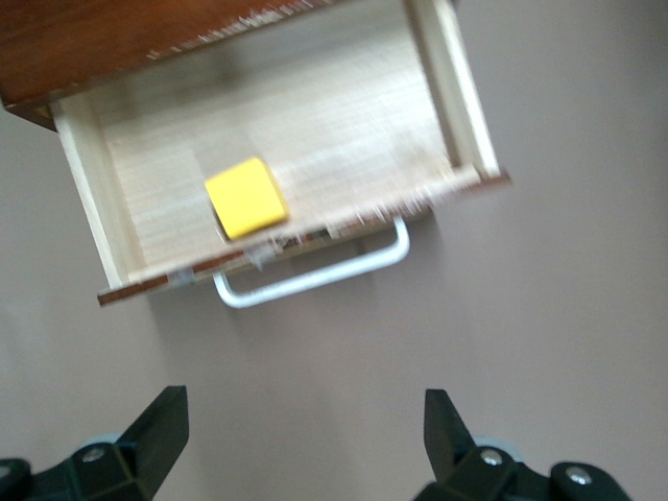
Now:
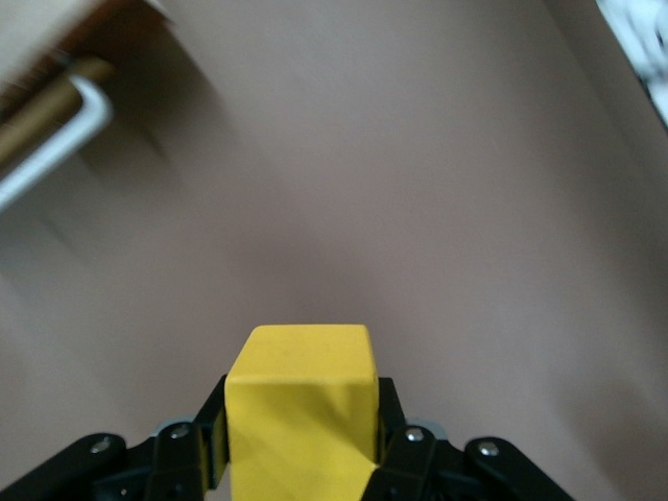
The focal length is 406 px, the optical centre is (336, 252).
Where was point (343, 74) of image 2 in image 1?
[562, 259]
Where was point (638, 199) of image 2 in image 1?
out of view
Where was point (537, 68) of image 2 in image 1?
out of view
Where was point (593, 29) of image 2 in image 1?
out of view
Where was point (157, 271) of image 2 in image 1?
[315, 375]
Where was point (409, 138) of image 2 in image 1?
[603, 334]
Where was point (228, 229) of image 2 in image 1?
[403, 358]
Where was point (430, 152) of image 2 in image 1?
[618, 354]
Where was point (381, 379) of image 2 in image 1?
on the gripper
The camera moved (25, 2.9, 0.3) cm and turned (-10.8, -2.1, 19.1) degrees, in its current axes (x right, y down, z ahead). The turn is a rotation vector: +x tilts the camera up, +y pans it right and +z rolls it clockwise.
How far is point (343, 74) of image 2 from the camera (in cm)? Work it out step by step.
Same point in image 1: (562, 259)
Lens distortion: small
Without the rotation = (562, 259) rotated by (10.8, 2.1, -19.1) degrees = (566, 101)
Parallax in x = 566 - 343 = 223 px
Pixels from centre = 566 - 336 = 230 px
Depth = (focal length × move right - pixels from centre × move ahead) / parallax = (406 × 25 - 230 × 0.3) / 223 = (10150 - 69) / 223 = 10081 / 223 = 45.2 cm
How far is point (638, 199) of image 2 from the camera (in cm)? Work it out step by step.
Same point in image 1: out of view, so can't triangulate
Estimated depth ≈ 46.0 cm
